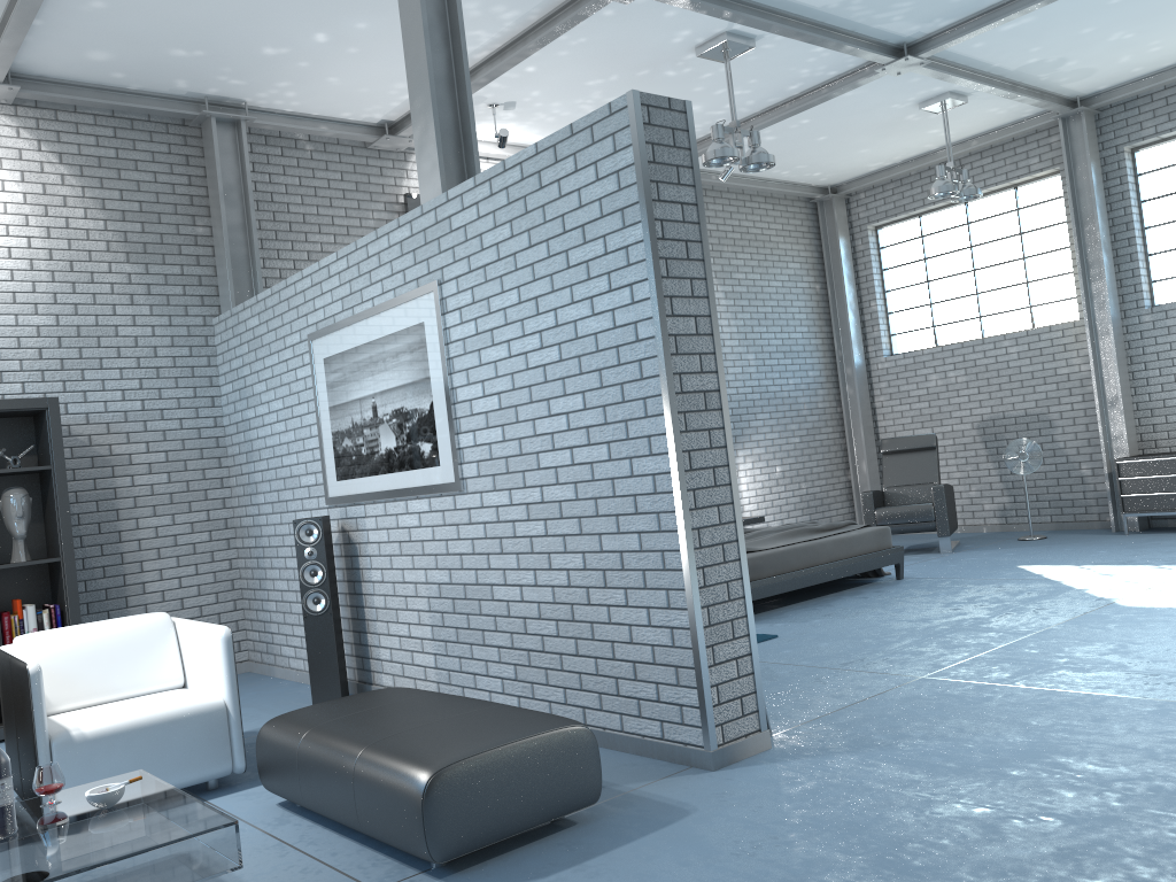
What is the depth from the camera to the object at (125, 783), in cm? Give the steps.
Edges: (102, 789), (142, 778)
Physical span parallel to the image plane ~ 12.5 cm
Apparent span = sqrt((142 - 102)**2 + (789 - 778)**2) = 41 px
Focal length ~ 1020 px
Depth = focal length * physical span / apparent span = 1020 * 12.5 / 41 = 311.0 cm
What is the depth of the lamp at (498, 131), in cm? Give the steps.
Edges: (500, 103), (499, 148)
Physical span parallel to the image plane ~ 35.0 cm
Apparent span = sqrt((500 - 499)**2 + (148 - 103)**2) = 45 px
Depth = focal length * physical span / apparent span = 1020 * 35.0 / 45 = 793.3 cm
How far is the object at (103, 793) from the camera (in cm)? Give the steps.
Edges: (85, 793), (127, 784)
Physical span parallel to the image plane ~ 12.9 cm
Apparent span = sqrt((127 - 85)**2 + (793 - 784)**2) = 43 px
Depth = focal length * physical span / apparent span = 1020 * 12.9 / 43 = 306.0 cm
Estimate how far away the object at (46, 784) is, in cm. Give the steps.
Edges: (48, 763), (48, 798)
Physical span parallel to the image plane ~ 11.0 cm
Apparent span = 798 - 763 = 35 px
Depth = focal length * physical span / apparent span = 1020 * 11.0 / 35 = 320.6 cm
